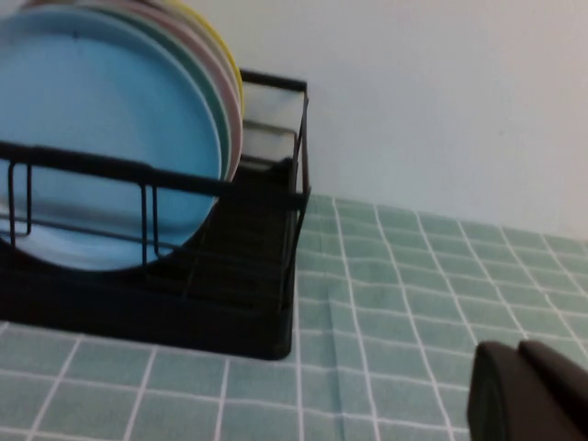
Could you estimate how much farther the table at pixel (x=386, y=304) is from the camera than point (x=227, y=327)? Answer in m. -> by 0.092 m
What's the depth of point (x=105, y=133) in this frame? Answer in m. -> Point (x=105, y=133) sits about 0.363 m away.
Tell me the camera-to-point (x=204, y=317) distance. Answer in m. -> 0.361 m from the camera.
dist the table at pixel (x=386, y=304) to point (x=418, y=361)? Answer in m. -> That's roughly 0.065 m.
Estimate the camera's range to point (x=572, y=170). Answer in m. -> 0.559 m from the camera.
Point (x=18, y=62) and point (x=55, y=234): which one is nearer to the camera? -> I'd say point (x=18, y=62).
